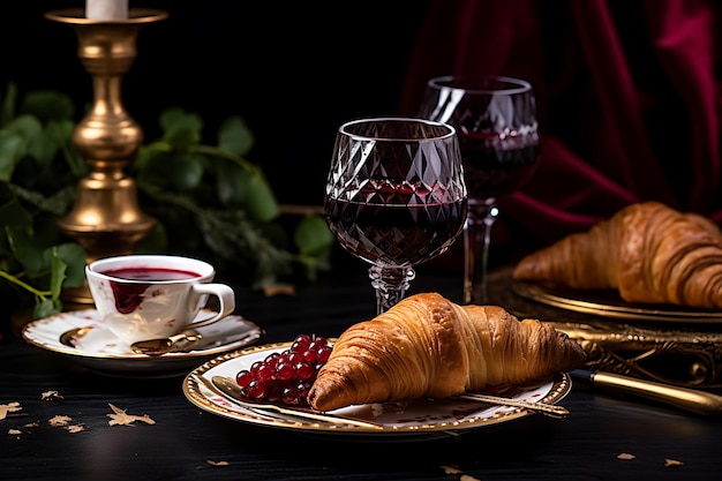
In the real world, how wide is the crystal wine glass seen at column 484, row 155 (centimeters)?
8.4 centimeters or so.
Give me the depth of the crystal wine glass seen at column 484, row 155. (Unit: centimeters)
The depth is 124.2 centimeters.
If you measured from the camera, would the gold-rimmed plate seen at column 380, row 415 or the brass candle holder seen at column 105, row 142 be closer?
The gold-rimmed plate is nearer.
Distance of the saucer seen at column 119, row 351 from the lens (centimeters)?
113.5 centimeters from the camera.
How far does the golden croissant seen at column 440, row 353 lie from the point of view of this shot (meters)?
The depth is 1.034 meters.
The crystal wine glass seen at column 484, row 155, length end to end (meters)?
Around 0.154 meters, longest side.
